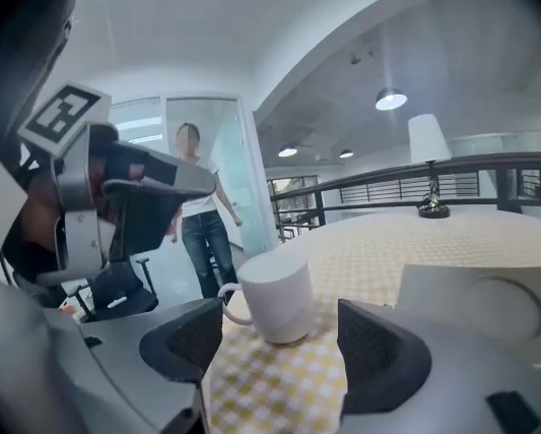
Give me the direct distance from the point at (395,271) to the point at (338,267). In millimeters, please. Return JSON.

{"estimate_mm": 110}

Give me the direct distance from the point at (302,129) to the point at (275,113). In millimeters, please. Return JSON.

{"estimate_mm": 1259}

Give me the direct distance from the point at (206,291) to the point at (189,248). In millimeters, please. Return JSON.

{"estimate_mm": 387}

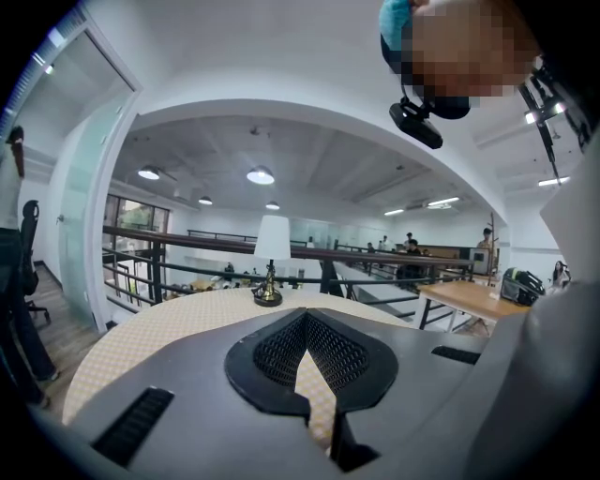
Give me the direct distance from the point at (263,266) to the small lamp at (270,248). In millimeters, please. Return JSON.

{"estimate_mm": 5575}

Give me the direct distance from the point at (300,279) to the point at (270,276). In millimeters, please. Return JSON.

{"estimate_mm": 435}

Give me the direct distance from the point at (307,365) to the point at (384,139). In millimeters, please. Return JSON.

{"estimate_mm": 1694}

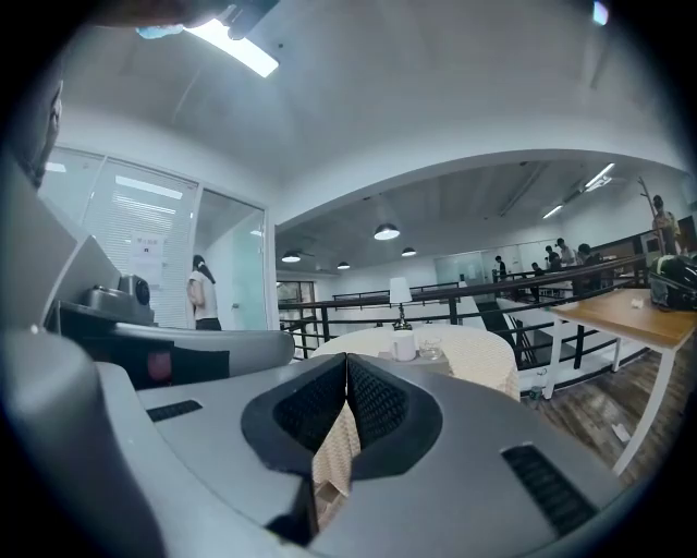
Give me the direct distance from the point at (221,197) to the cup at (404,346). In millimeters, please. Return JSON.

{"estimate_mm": 2220}

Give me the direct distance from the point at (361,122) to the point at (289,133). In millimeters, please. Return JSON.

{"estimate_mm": 996}

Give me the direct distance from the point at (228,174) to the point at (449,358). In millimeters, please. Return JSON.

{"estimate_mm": 2627}

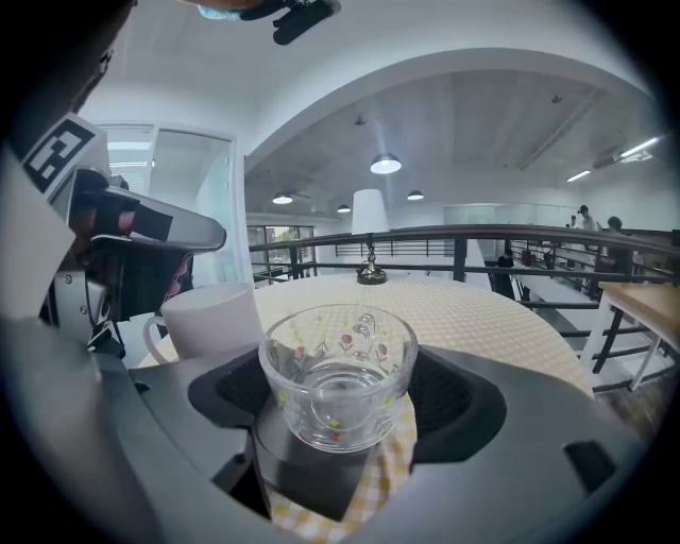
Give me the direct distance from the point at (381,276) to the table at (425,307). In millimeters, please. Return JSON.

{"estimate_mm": 269}

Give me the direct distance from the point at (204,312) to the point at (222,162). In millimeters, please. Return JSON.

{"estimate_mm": 2204}

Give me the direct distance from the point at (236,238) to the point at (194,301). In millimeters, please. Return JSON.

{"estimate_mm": 1831}

